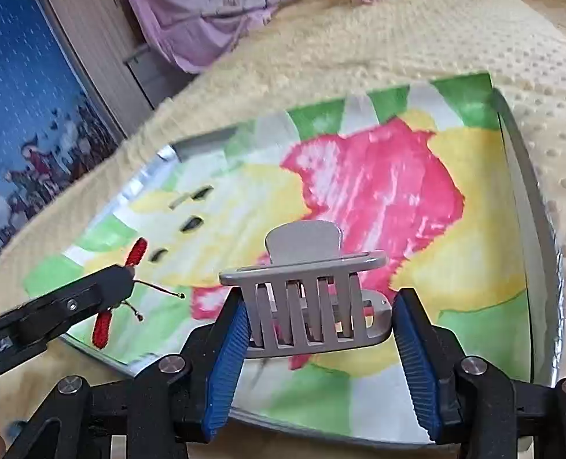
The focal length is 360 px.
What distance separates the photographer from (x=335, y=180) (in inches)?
10.42

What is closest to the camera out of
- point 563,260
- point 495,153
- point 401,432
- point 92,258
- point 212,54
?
point 401,432

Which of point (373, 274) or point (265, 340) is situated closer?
point (265, 340)

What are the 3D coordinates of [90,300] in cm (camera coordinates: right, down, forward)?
(-9.1, 3.4, 14.8)

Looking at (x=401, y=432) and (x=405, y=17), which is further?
(x=405, y=17)

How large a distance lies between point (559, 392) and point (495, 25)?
20.08 inches

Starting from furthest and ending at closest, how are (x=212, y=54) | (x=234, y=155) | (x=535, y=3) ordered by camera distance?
(x=212, y=54) > (x=535, y=3) > (x=234, y=155)

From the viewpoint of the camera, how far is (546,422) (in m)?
0.06

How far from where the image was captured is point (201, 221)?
0.969ft

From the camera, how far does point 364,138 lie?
274 mm

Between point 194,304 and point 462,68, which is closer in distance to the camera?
point 194,304

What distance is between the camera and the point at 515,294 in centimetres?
13.7

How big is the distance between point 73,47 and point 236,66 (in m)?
0.86

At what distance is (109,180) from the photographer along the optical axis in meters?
0.44

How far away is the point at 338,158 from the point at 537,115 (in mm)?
167

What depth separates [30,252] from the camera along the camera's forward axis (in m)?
0.38

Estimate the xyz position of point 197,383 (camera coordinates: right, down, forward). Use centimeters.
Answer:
(-2.0, 3.6, 7.5)

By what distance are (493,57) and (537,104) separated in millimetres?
122

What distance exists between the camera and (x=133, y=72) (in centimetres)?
133.4

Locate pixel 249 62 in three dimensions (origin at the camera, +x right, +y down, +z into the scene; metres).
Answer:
(-0.078, -0.360, 0.709)

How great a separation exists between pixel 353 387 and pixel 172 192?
0.28m

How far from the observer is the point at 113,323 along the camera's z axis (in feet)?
0.80

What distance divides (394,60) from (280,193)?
9.88 inches
